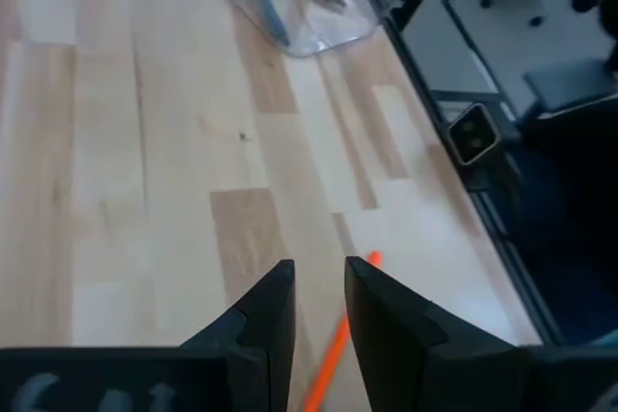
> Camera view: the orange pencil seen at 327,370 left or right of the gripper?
right
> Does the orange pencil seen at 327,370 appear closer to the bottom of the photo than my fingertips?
yes
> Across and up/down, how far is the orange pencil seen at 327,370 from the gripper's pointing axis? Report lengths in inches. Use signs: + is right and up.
0.7, -4.7
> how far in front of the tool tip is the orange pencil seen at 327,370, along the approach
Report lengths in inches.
3.4
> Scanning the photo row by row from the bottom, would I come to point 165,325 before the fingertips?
yes
